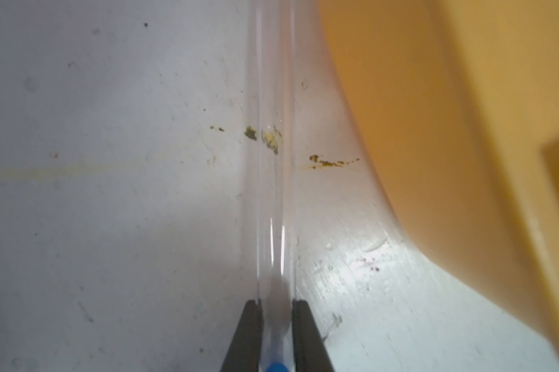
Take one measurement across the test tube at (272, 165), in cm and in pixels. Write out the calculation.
True size ≈ 1.4 cm
Edge pixels: (258, 166), (293, 165)
Size in pixels = √((293 − 258)² + (166 − 165)²) = 35 px
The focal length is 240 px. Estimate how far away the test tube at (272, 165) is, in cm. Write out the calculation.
Distance = focal length × true size ÷ size in pixels = 240 × 1.4 ÷ 35 = 9.6 cm
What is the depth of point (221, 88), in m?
0.094
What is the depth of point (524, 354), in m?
0.108
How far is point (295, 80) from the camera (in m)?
0.094
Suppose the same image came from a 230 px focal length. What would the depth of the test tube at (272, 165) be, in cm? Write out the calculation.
Distance = focal length × true size ÷ size in pixels = 230 × 1.4 ÷ 35 = 9.2 cm
